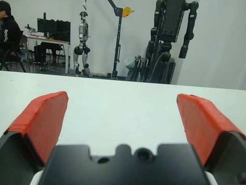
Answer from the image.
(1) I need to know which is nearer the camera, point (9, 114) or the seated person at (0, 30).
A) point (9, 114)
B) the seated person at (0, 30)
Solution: A)
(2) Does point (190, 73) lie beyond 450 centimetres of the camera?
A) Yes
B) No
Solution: B)
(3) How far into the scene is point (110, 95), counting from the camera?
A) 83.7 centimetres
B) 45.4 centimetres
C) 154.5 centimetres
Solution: B)
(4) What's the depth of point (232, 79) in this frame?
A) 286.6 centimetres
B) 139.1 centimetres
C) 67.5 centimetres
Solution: A)
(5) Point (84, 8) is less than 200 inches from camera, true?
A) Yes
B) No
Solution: A)
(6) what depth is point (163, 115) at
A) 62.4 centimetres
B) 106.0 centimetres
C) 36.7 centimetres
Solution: C)
